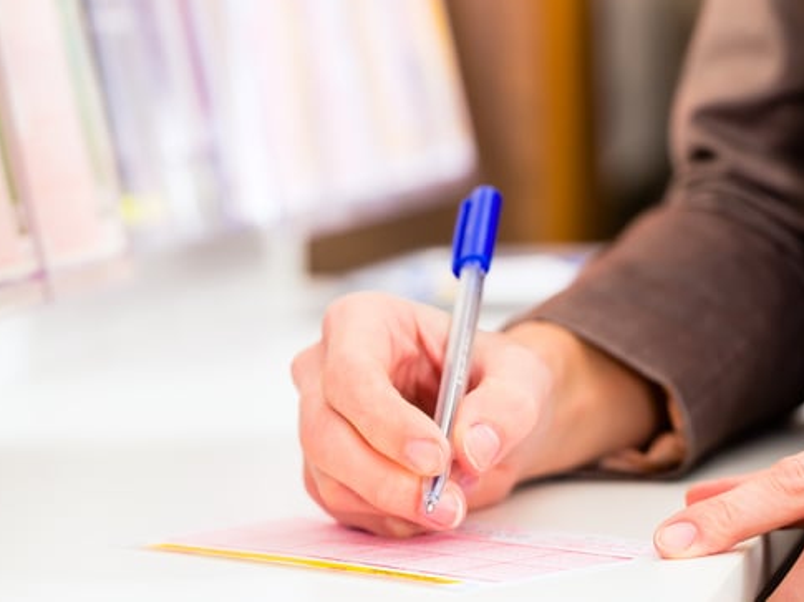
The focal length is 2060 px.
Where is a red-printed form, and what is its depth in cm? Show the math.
Position in the image: (415, 554)
Edges: (156, 544), (649, 554)
Apparent span = √((649 - 156)² + (554 - 544)²) = 493 px
Real span ≈ 17.4 cm
Depth = focal length × real span / apparent span = 2060 × 17.4 / 493 = 72.7 cm
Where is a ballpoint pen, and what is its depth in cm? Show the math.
Position in the image: (464, 310)
Edges: (431, 509), (484, 184)
Apparent span = √((484 - 431)² + (509 - 184)²) = 329 px
Real span ≈ 12.6 cm
Depth = focal length × real span / apparent span = 2060 × 12.6 / 329 = 78.9 cm
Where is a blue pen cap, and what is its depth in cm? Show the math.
Position in the image: (476, 228)
Edges: (456, 276), (488, 184)
Apparent span = √((488 - 456)² + (276 - 184)²) = 97 px
Real span ≈ 3.7 cm
Depth = focal length × real span / apparent span = 2060 × 3.7 / 97 = 78.6 cm
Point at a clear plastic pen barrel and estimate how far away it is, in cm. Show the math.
Position in the image: (455, 365)
Edges: (431, 511), (474, 262)
Apparent span = √((474 - 431)² + (511 - 262)²) = 253 px
Real span ≈ 9.3 cm
Depth = focal length × real span / apparent span = 2060 × 9.3 / 253 = 75.7 cm
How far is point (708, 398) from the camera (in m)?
0.851
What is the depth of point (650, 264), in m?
0.897
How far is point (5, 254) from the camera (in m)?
0.908
